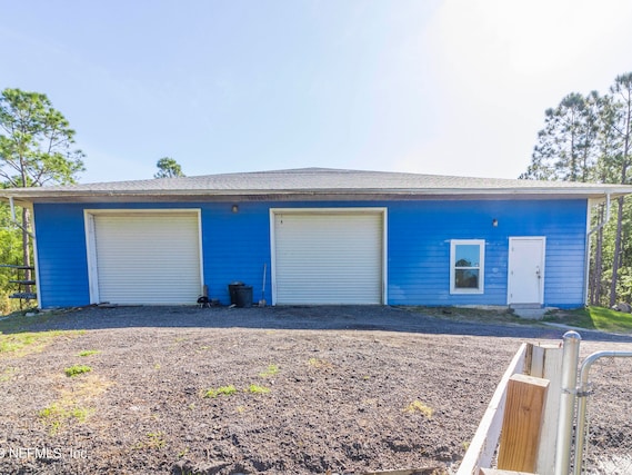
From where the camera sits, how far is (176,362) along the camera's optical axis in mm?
3321

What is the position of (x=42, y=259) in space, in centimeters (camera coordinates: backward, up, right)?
(-702, -58, -704)

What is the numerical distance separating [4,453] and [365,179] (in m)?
8.11

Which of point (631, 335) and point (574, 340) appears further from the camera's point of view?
point (631, 335)

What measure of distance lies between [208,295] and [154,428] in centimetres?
533

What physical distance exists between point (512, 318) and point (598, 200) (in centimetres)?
546

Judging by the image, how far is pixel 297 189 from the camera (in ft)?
21.6

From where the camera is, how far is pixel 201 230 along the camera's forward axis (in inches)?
281

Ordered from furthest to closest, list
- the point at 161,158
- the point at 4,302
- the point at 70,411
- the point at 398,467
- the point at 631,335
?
1. the point at 161,158
2. the point at 4,302
3. the point at 631,335
4. the point at 70,411
5. the point at 398,467

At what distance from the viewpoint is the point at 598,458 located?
182 cm

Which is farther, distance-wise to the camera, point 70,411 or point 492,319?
point 492,319

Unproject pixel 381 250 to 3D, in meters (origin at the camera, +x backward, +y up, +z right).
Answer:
(-7.25, -0.37, 1.79)

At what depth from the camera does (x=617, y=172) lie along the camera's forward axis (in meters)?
14.5

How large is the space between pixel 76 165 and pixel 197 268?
1353cm

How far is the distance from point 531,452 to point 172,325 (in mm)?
5461

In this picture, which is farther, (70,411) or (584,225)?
(584,225)

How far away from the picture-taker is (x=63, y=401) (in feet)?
8.11

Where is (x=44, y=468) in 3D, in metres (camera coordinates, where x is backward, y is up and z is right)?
(-1.73, -1.47, -1.72)

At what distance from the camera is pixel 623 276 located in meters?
15.5

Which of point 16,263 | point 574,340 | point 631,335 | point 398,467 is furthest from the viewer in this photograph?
point 16,263

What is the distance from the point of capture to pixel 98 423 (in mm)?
2145

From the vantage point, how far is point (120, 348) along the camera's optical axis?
384 cm

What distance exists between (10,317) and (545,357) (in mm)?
9942
